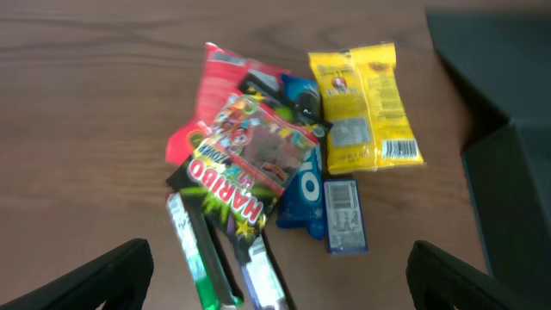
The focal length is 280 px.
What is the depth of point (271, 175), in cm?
28.6
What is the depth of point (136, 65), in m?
0.39
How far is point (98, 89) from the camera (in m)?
0.37
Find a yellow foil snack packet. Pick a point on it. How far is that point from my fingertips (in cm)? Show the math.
Where the fingertips would meet: at (274, 254), depth ≈ 9.5 cm
Yellow foil snack packet: at (372, 143), depth ≈ 31.7 cm
Ahead = object depth - fingertip depth = 31.7 - 9.5 = 22.2 cm
Right of the fingertips ≈ 10.8 cm
Down from the fingertips ≈ -4.7 cm
Distance = √(ahead² + right² + down²) = √(22.2² + 10.8² + (-4.7)²) = 25.1 cm
